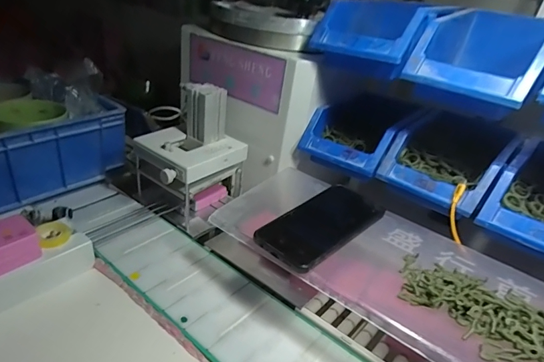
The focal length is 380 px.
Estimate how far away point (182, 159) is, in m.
0.54
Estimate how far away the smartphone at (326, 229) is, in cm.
45.4
